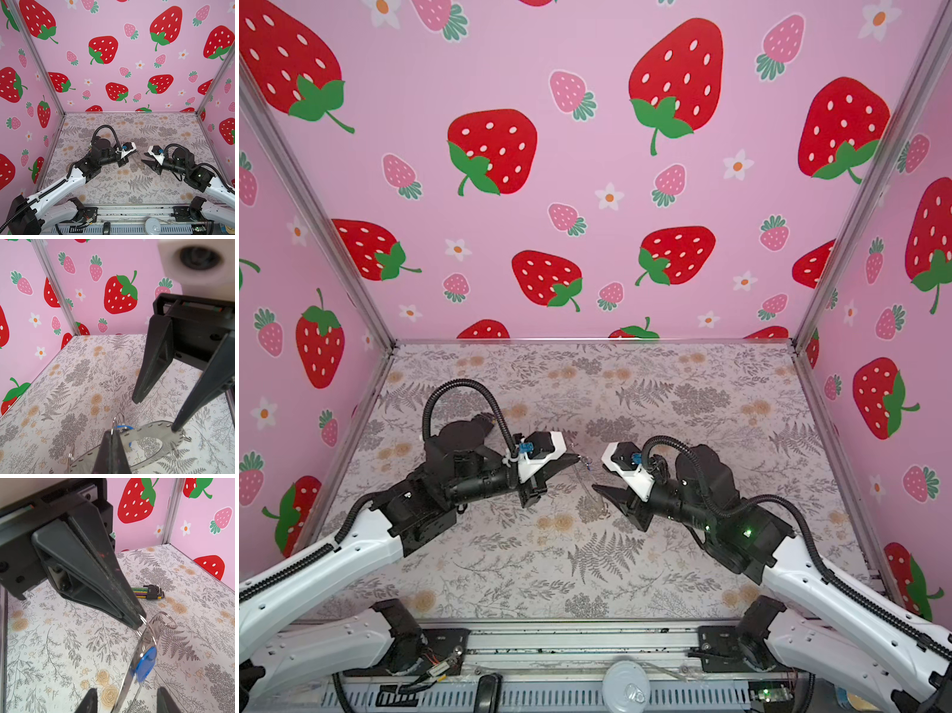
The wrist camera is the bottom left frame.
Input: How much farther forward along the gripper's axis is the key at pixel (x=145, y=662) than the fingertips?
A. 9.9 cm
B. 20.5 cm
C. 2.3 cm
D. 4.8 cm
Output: C. 2.3 cm
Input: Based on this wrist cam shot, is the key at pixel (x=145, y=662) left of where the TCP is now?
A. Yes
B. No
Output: B. No
